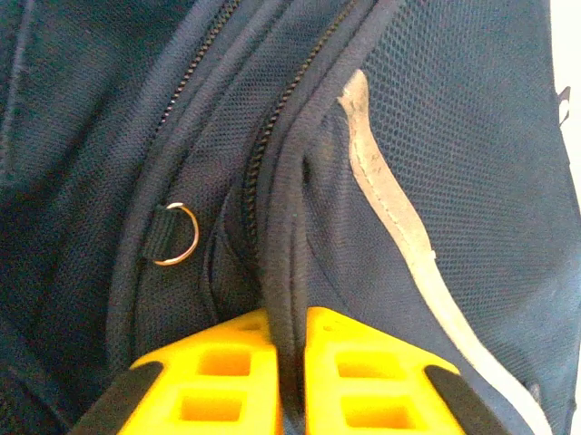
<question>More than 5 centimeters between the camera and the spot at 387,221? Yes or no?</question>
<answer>yes</answer>
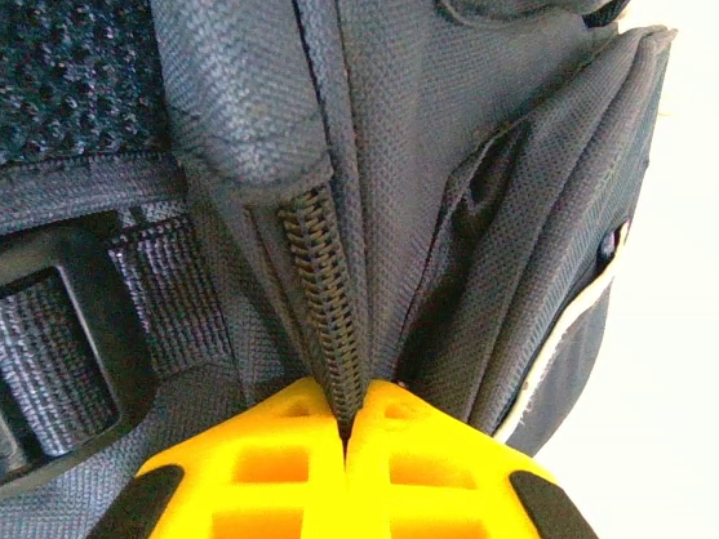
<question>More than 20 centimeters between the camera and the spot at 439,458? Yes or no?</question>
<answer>no</answer>
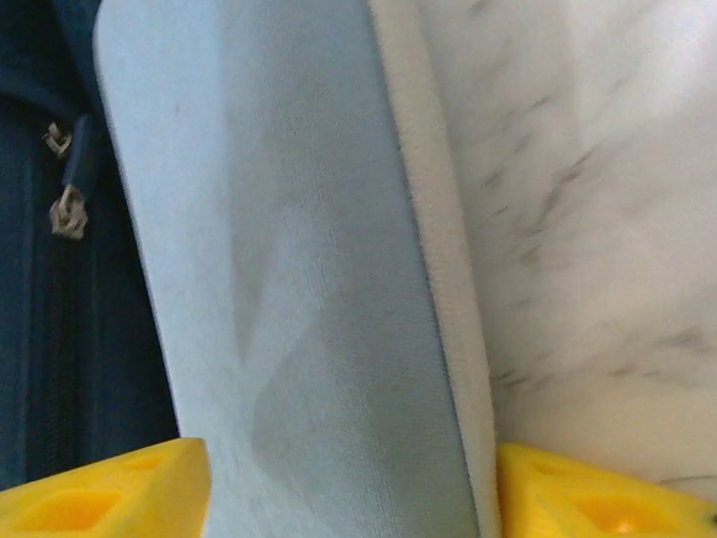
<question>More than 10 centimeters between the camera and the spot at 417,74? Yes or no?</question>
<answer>no</answer>
